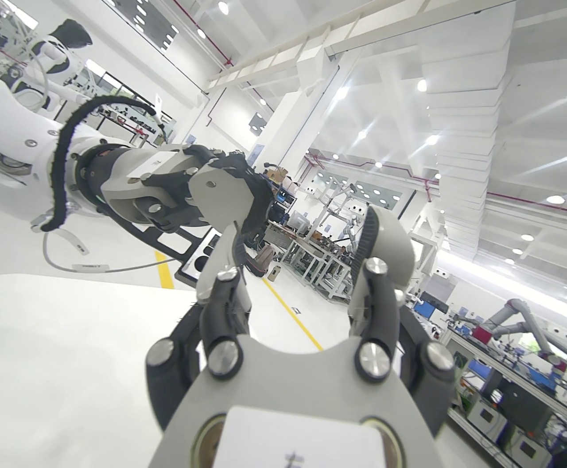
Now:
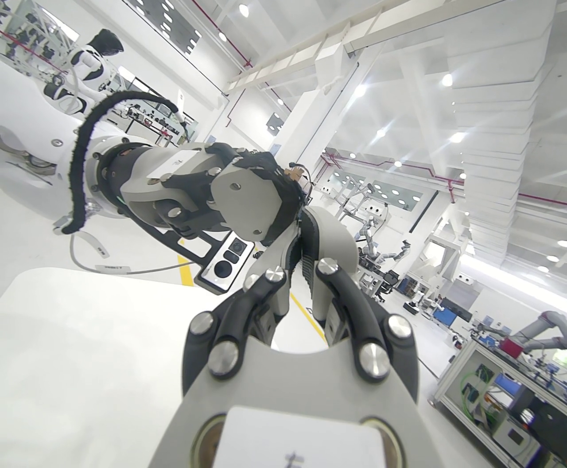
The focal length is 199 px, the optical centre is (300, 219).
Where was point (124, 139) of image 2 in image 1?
[102, 140]
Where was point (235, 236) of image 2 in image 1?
[215, 233]
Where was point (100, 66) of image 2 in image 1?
[65, 59]
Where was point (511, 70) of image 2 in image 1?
[479, 77]
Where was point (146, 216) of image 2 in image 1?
[127, 213]
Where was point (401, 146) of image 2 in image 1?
[381, 147]
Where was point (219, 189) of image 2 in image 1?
[196, 187]
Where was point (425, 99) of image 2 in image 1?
[401, 103]
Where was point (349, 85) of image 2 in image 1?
[331, 88]
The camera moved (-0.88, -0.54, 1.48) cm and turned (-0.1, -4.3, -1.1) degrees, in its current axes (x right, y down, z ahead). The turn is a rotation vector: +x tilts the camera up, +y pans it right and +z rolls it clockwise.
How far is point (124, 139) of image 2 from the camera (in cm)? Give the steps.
Match in image 1: (102, 140)
Lens distortion: small
Without the rotation = (102, 140) rotated by (0.1, 4.3, 1.1) degrees = (131, 141)
Shift in x = 131 − 124 = 7 px, too small to triangulate
Depth ≈ 17.5 cm
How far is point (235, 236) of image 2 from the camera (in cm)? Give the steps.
Match in image 1: (215, 233)
Lens distortion: small
Without the rotation = (215, 233) rotated by (0.1, 4.3, 1.1) degrees = (232, 231)
Shift in y = 231 − 236 = -5 px, too small to triangulate
Depth ≈ 23.6 cm
